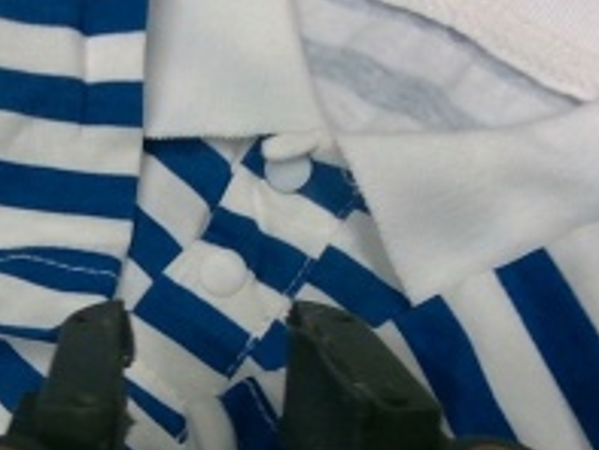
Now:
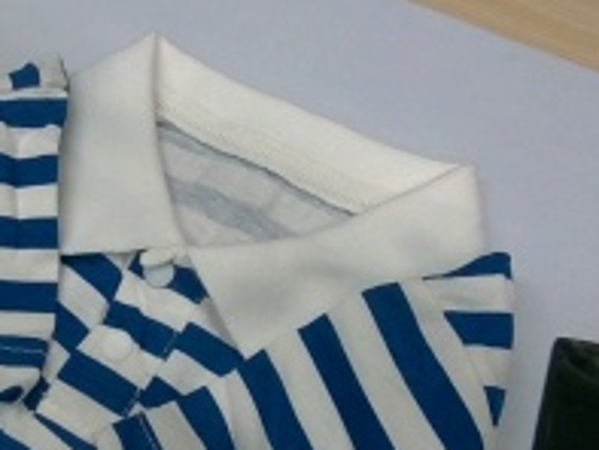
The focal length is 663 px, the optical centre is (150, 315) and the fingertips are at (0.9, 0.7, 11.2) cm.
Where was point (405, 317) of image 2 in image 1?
out of view
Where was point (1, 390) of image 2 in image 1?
[52, 326]
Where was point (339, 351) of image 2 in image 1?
[570, 305]
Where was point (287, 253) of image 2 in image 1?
[487, 153]
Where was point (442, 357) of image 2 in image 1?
out of view
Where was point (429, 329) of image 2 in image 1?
out of view
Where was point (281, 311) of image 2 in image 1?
[470, 239]
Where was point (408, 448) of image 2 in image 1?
out of view
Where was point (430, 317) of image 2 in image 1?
out of view
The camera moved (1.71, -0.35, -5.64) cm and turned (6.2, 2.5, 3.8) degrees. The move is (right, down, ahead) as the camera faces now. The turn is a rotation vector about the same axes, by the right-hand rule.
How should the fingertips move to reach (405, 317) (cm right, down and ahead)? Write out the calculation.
In image 1: out of view, so can't triangulate
Estimated depth: about 16.3 cm
Right of the camera = (x - centre x) * depth / focal length = (405 - 150) * 16.3 / 663 = 6.3 cm
Down from the camera = (y - centre y) * depth / focal length = (317 - 315) * 16.3 / 663 = 0.0 cm
Offset = (right, down, depth) - fingertips = (6.3, 0.0, 16.3) - (0.9, 0.7, 11.2) = (5.4, -0.7, 5.1) cm
Is that point where the fingertips would close? no
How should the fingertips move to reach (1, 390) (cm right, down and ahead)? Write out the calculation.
In image 1: (52, 326)
Lens distortion: small
Without the rotation = (52, 326) rotated by (-6.2, -2.5, -3.8) degrees = (25, 406)
Disparity in x = 25 - 1 = 24 px
Pixels from centre = 25 - 150 = -125 px
Depth = (focal length * move right - pixels from centre * move ahead) / disparity = (663 * 1.71 - (-125) * (-5.64)) / 24 = (1133.73 - 705) / 24 = 428.73 / 24 = 17.9 cm
Right of the camera = (x - centre x) * depth / focal length = (1 - 150) * 17.9 / 663 = -4.0 cm
Down from the camera = (y - centre y) * depth / focal length = (390 - 315) * 17.9 / 663 = 2.0 cm
Offset = (right, down, depth) - fingertips = (-4.0, 2.0, 17.9) - (0.9, 0.7, 11.2) = (-4.9, 1.3, 6.7) cm
Is that point where the fingertips would close? no
